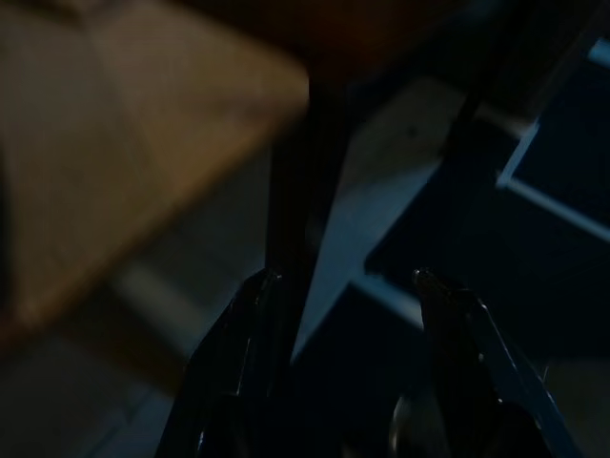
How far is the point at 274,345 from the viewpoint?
0.091 metres

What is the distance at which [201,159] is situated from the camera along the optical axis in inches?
7.10

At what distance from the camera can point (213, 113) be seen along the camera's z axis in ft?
0.648

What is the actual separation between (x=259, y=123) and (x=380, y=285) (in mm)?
915

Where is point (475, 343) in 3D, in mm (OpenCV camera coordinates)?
(32, 23, 75)

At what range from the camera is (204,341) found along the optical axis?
7.7 cm

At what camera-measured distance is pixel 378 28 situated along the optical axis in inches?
10.15

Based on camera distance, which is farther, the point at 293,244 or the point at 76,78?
the point at 293,244

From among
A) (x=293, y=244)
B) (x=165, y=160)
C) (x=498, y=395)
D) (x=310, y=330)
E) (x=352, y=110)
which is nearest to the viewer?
(x=498, y=395)

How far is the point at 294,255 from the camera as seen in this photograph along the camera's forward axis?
1.284ft

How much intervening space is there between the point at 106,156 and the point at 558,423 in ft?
0.600

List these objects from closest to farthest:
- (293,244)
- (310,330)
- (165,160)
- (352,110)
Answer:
(165,160)
(352,110)
(293,244)
(310,330)

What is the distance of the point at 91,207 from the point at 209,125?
0.068 m

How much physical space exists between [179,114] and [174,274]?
725 millimetres

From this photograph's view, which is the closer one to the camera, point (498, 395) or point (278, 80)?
point (498, 395)

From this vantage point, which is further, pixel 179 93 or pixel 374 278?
pixel 374 278

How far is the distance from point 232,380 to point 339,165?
25.5 centimetres

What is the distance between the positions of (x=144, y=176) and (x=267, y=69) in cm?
9.9

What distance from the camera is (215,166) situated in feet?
0.590

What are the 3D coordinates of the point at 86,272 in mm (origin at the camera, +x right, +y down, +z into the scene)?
(-84, 17, 144)

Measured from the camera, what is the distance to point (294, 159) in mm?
302

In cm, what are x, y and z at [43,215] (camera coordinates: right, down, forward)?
(-10.7, -0.5, 15.3)

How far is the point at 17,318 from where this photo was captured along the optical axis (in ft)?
0.429
